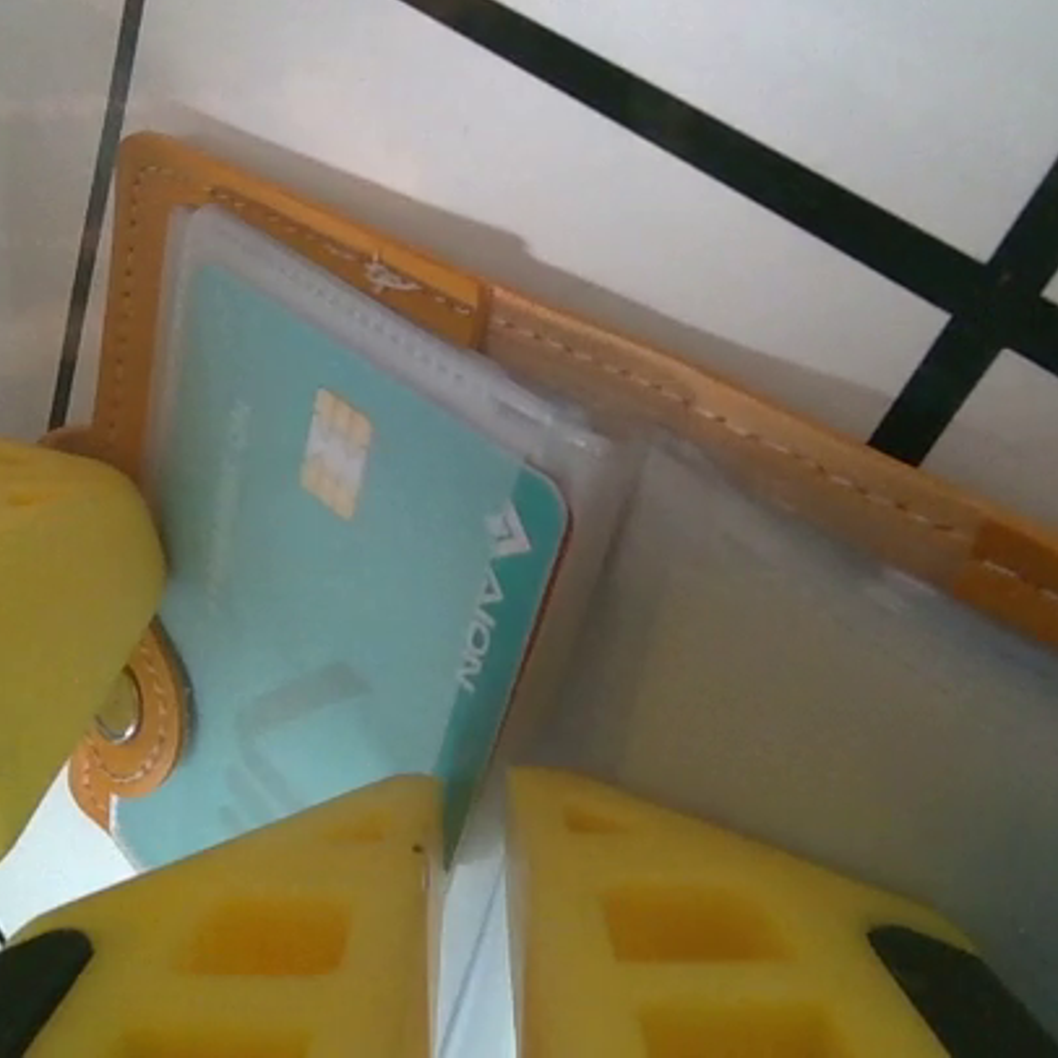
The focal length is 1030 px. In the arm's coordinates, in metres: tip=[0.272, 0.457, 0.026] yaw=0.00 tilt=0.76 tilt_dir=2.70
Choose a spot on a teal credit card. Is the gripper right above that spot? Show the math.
Teal credit card: at (363, 548)
Spot straight below the gripper: (484, 817)
Offset right in the image ≈ -0.015 m
Offset up in the image ≈ 0.023 m
Image right, in the arm's axes = (cos(yaw), sin(yaw)) = (cos(0.00), sin(0.00)) = (1.000, 0.000)
Image up, in the arm's axes = (-sin(yaw), cos(yaw)) = (0.000, 1.000)
Move = offset right × image right + offset up × image up = -0.015 × (1.000, 0.000) + 0.023 × (0.000, 1.000) = (-0.015, 0.023) m
Target = tip + move = (0.272, 0.457) + (-0.015, 0.023) = (0.257, 0.480) m
Length of the move = √((-0.015)² + 0.023²) = 0.027 m
Lined up (within 0.02 m)? 0.027 ≥ 0.02, so no
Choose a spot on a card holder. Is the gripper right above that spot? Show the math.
Card holder: at (845, 660)
Spot straight below the gripper: (484, 817)
Offset right in the image ≈ 0.030 m
Offset up in the image ≈ 0.021 m
Image right, in the arm's axes = (cos(yaw), sin(yaw)) = (cos(0.00), sin(0.00)) = (1.000, 0.000)
Image up, in the arm's axes = (-sin(yaw), cos(yaw)) = (0.000, 1.000)
Move = offset right × image right + offset up × image up = 0.030 × (1.000, 0.000) + 0.021 × (0.000, 1.000) = (0.030, 0.021) m
Target = tip + move = (0.272, 0.457) + (0.030, 0.021) = (0.302, 0.478) m
Length of the move = √(0.030² + 0.021²) = 0.037 m
Lined up (within 0.02 m)? 0.037 ≥ 0.02, so no
